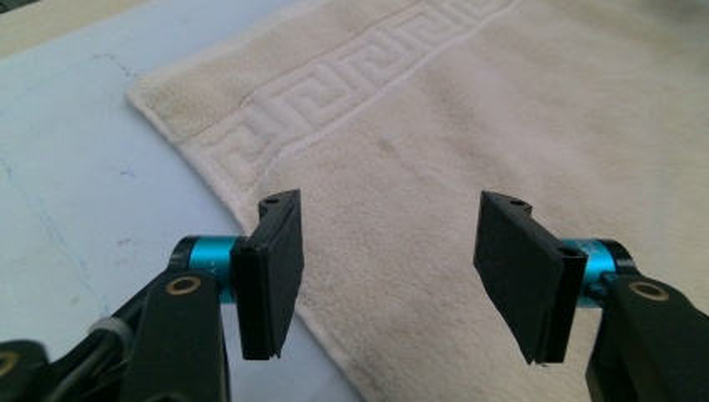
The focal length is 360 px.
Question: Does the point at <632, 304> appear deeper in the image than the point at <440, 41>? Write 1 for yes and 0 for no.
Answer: 0

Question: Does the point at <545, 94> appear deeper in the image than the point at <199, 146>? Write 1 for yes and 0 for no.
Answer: 1

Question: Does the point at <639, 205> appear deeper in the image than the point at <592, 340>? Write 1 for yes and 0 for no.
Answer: 1

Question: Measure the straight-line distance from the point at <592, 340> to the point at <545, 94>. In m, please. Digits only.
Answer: 0.134

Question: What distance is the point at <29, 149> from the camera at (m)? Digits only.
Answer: 0.165

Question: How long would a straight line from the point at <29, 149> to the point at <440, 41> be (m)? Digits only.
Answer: 0.223

